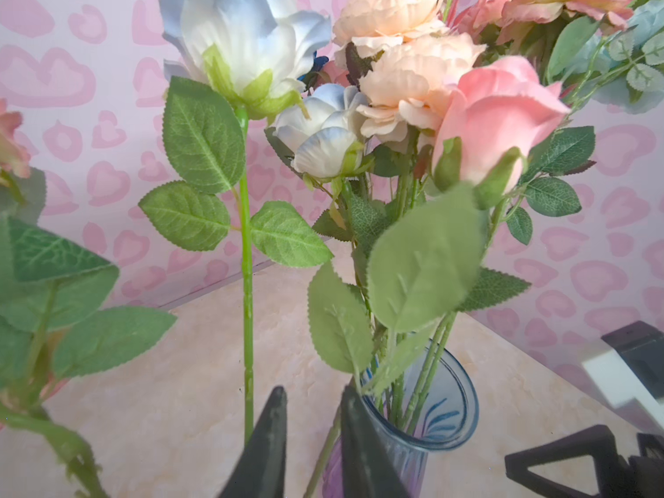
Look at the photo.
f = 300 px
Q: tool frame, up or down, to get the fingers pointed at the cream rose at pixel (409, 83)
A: up
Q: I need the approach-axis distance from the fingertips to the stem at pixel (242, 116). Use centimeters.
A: 10
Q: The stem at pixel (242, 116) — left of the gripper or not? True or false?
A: true
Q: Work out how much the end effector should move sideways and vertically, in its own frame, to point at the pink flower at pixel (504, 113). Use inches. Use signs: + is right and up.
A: [3, 3]
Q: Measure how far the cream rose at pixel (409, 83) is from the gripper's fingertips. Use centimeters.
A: 16
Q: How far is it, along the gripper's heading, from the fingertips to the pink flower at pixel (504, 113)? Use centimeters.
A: 6
